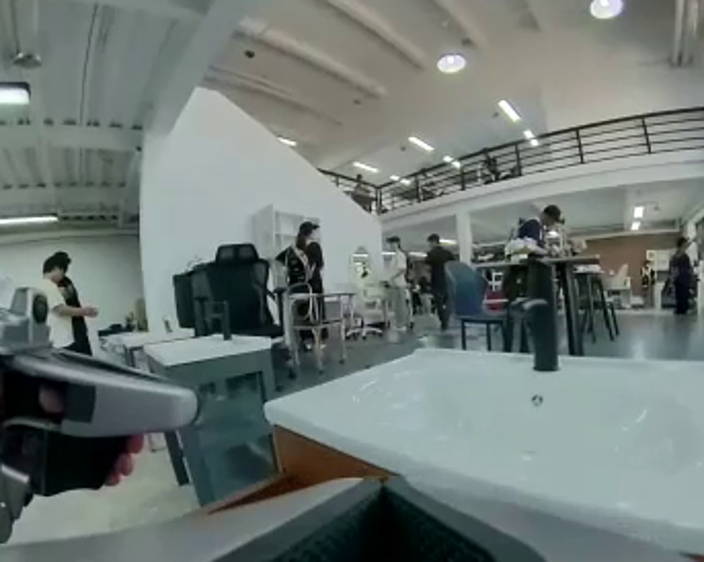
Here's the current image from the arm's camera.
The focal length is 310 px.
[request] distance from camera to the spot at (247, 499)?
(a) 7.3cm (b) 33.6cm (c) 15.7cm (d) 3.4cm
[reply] (b)
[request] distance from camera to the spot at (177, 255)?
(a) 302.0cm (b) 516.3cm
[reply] (a)
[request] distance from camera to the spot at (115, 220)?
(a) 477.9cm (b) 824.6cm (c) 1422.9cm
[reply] (a)
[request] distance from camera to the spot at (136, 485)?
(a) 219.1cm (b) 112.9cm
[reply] (b)
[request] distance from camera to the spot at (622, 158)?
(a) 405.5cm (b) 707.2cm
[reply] (a)
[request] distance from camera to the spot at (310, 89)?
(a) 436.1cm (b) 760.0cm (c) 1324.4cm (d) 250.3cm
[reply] (b)
